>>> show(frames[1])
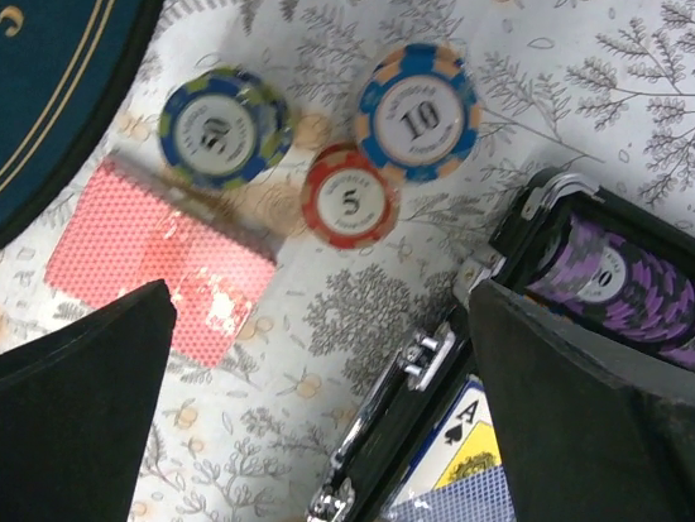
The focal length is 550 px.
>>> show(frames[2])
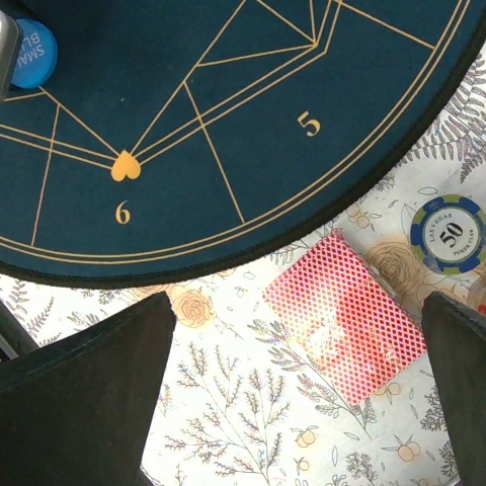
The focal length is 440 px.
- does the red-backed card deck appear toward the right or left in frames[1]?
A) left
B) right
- A
